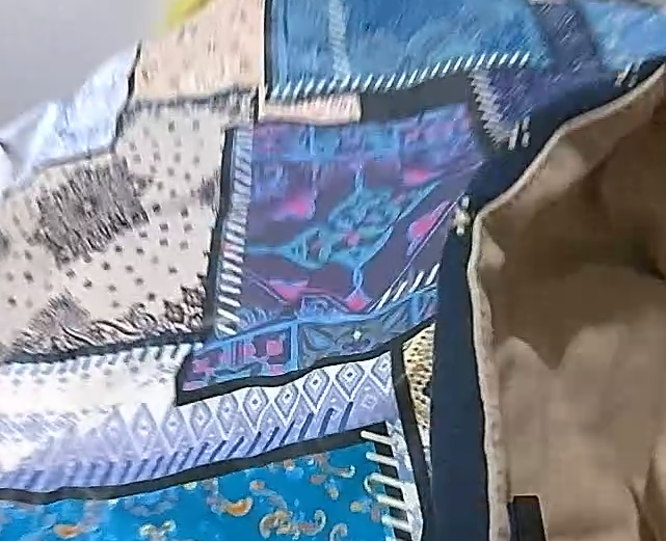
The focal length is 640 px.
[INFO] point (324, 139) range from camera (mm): 526
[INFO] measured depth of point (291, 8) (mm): 601
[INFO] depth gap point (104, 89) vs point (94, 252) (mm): 138
